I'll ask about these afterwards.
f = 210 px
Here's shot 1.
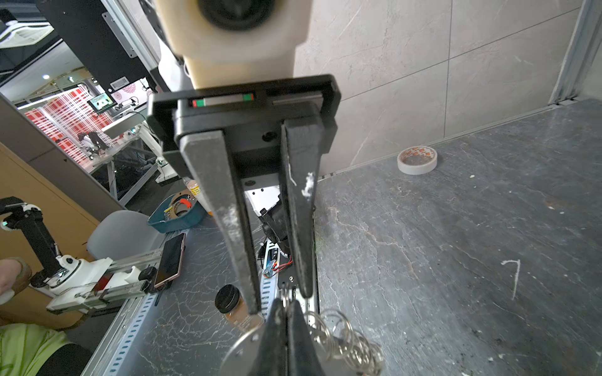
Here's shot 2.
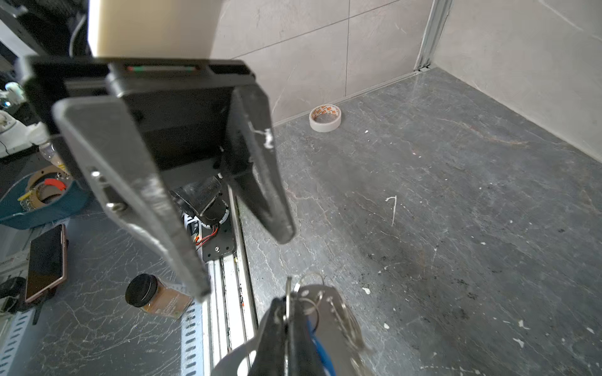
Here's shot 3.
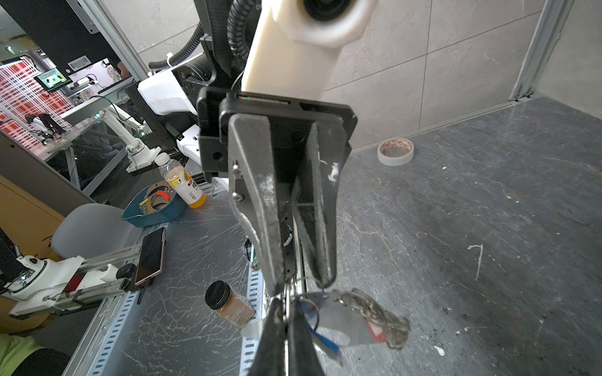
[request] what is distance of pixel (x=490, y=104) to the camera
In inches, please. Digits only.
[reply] 26.3
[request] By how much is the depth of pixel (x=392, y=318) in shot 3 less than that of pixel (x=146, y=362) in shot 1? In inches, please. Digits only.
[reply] 14.1
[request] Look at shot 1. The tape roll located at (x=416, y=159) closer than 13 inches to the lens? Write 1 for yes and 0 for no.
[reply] 0
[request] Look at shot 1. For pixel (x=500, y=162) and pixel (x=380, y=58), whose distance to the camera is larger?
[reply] pixel (x=380, y=58)
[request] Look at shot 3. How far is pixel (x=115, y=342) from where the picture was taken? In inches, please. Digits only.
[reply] 19.4
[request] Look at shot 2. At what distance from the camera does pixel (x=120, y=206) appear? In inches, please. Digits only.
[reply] 4.2
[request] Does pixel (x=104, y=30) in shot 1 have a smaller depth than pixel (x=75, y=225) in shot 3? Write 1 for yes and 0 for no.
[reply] 1
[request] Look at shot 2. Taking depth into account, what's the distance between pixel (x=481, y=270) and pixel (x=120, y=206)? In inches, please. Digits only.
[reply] 18.7
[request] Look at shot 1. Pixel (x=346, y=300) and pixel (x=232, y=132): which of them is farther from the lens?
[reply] pixel (x=346, y=300)
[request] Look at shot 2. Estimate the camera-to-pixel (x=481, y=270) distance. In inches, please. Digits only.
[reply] 13.4
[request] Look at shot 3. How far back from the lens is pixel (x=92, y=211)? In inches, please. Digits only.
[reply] 36.7
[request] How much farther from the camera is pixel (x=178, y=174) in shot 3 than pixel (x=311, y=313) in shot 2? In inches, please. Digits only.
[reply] 21.9
